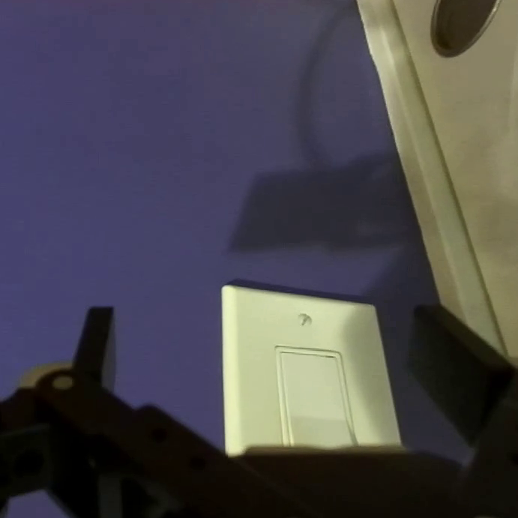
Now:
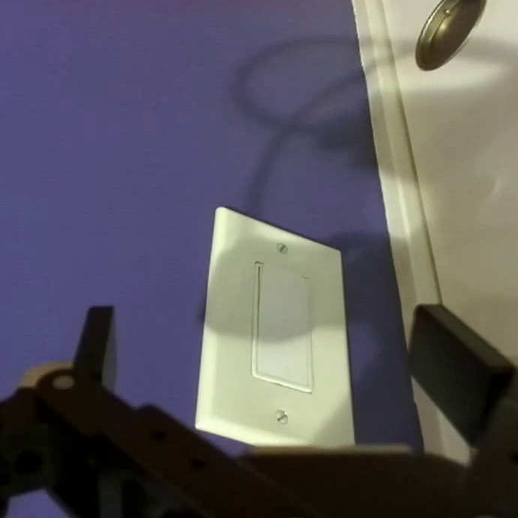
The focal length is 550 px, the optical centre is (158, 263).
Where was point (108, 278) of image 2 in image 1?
hidden
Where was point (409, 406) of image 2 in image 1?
hidden
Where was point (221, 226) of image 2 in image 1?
[231, 305]
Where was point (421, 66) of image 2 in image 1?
[441, 51]
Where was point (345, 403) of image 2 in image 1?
hidden
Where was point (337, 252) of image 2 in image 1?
[371, 308]
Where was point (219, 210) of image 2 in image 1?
[227, 287]
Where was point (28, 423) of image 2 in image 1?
on the gripper
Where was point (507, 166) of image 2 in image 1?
out of view
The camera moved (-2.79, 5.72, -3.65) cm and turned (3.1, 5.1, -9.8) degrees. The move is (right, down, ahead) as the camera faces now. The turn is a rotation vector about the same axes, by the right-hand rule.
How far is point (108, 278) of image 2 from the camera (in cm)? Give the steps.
Same point in image 1: hidden, so can't triangulate
Depth by eye ~ 25.6 cm
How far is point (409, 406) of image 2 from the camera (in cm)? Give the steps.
Same point in image 1: hidden, so can't triangulate
Depth by eye ~ 28.4 cm
